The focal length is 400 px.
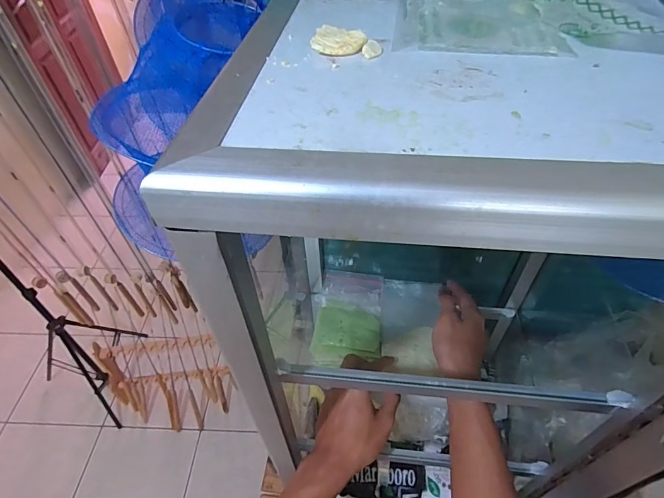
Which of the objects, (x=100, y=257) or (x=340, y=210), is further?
(x=100, y=257)

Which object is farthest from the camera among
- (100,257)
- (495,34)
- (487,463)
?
(100,257)

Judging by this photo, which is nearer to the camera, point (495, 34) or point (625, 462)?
point (495, 34)

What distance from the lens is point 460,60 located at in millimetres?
260

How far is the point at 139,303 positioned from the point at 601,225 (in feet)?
4.636

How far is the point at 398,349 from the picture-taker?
577 mm

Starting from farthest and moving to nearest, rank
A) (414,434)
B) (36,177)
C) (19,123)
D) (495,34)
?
1. (36,177)
2. (19,123)
3. (414,434)
4. (495,34)

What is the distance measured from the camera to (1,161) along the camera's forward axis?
878 mm

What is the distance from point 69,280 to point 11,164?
402 mm

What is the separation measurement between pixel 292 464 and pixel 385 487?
26.8cm

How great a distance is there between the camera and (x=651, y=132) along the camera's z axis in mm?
196

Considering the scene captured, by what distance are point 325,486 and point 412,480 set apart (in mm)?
255

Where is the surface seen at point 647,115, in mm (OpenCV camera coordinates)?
(164, -69, 207)

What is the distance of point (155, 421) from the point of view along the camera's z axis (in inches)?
60.74

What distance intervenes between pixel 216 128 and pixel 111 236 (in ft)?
3.601

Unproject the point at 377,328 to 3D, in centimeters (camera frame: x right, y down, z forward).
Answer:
(6.8, 12.0, 60.0)

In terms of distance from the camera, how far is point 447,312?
0.509 meters

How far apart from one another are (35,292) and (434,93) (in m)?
1.414

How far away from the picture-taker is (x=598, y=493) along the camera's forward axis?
35.0cm

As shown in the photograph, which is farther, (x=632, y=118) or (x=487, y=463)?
(x=487, y=463)

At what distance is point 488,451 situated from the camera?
421 mm

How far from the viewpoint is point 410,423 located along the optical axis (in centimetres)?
63.8

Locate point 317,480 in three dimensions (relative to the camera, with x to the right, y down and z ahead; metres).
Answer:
(-0.016, 0.250, 0.429)
